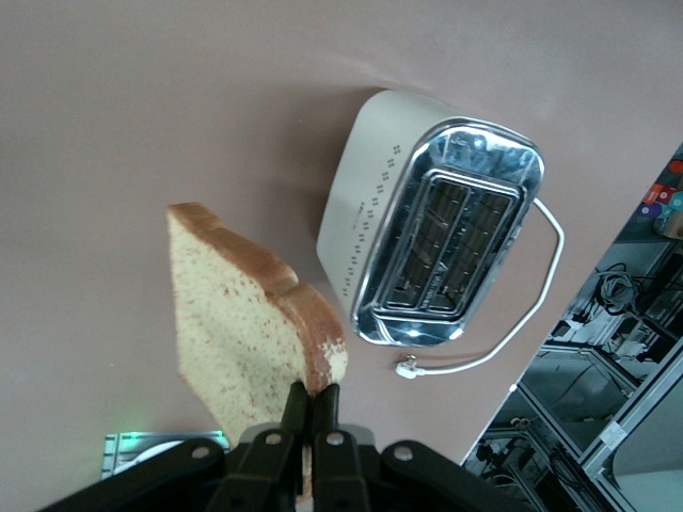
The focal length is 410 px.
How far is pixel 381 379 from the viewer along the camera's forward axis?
75.6 centimetres

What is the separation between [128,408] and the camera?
2.035 ft

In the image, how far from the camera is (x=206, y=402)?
21.1 cm

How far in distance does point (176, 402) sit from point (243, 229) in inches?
12.41

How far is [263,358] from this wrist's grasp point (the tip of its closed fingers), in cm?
2.9

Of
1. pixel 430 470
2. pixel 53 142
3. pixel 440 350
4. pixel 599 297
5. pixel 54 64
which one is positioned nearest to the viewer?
pixel 430 470

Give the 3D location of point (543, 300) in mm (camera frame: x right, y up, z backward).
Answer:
(377, -80, -776)

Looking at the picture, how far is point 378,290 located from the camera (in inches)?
16.37

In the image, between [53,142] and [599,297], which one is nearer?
[53,142]

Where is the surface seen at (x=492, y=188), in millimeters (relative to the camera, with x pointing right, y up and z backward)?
(140, 66, -388)

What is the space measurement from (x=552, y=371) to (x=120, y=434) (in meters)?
2.278

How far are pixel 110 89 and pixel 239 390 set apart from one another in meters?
0.374

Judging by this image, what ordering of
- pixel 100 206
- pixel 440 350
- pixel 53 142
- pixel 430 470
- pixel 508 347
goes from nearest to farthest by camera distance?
pixel 430 470
pixel 53 142
pixel 100 206
pixel 440 350
pixel 508 347

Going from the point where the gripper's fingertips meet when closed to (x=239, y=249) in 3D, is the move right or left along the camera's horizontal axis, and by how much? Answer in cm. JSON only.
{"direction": "left", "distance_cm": 3.3}

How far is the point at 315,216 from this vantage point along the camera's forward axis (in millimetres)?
550

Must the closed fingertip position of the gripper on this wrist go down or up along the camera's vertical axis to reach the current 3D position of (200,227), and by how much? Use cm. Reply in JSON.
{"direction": "up", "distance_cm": 7.3}

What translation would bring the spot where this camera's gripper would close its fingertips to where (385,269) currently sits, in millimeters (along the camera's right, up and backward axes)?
(51, 49, -240)

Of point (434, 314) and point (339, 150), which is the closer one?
point (434, 314)

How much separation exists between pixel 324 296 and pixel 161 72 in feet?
1.174

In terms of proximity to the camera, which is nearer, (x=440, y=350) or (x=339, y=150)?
(x=339, y=150)

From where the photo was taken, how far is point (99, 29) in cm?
38.6

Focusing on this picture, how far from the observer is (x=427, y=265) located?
0.432 m

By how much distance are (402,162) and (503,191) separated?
106mm

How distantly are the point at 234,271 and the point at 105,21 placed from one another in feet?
1.195

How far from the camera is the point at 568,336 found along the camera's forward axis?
1.991 meters

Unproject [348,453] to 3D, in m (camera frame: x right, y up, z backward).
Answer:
(0.001, -0.052, -0.110)

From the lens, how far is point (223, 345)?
18.5 cm
